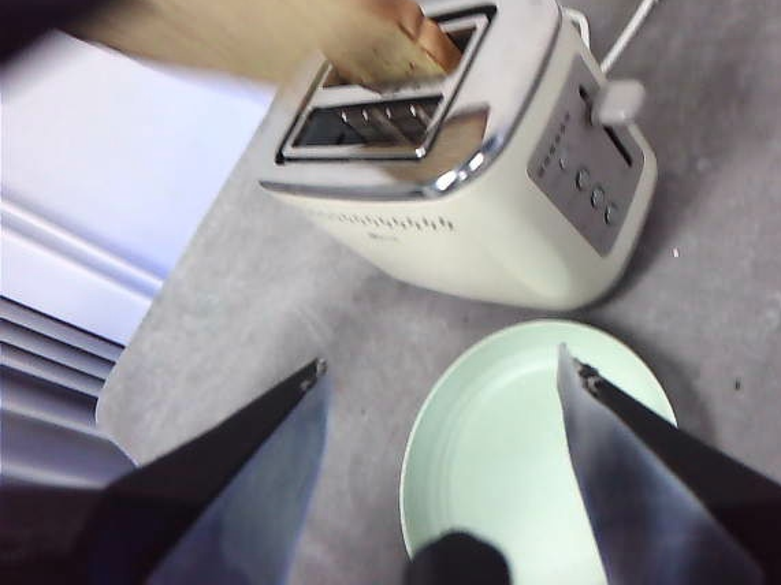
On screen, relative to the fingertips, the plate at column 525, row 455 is lower.
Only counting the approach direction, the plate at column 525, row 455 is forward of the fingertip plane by 218 millimetres.
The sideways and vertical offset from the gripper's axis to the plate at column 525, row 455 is 52 millimetres right and 200 millimetres down.
